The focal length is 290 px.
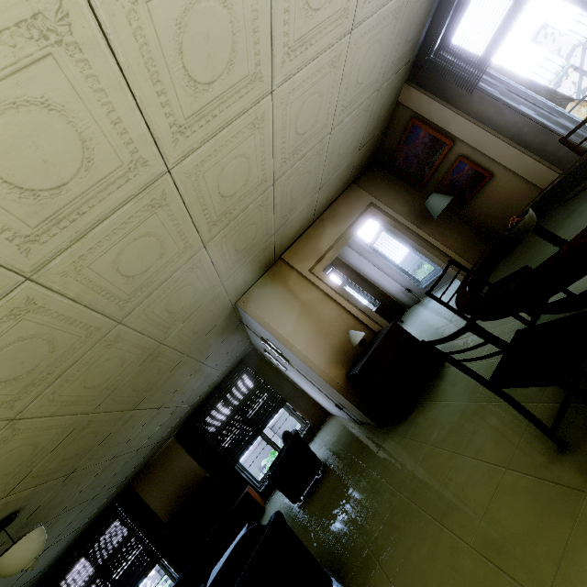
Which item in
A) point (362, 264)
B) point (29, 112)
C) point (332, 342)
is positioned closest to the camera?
point (29, 112)

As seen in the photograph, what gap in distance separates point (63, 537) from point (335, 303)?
6.68 metres

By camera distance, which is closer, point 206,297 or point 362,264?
point 206,297

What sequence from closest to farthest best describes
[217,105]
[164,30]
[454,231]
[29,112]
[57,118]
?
[29,112]
[57,118]
[164,30]
[217,105]
[454,231]

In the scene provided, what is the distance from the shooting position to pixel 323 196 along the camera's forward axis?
4.70 meters

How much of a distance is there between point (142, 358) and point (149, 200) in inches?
81.7

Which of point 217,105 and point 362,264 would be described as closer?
point 217,105

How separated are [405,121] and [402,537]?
5355 mm

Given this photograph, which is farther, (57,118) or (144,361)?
(144,361)

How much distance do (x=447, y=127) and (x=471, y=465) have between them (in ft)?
14.6

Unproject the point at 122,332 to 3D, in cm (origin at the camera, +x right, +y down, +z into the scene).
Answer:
(-155, 35, 266)

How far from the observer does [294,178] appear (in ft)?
11.3

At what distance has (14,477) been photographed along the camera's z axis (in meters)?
2.79

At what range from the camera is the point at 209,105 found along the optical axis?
182 centimetres

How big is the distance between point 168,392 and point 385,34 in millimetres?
5531

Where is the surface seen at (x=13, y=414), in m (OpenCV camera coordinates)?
(-2.11, 0.91, 2.21)

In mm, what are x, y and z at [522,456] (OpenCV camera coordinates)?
(1400, 996, 1796)

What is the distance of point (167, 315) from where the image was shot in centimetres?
313

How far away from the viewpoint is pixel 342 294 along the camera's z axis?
15.6 feet

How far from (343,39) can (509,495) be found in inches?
137

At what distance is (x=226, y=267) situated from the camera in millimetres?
3514

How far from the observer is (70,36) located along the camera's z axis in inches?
43.5

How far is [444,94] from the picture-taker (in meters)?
4.09
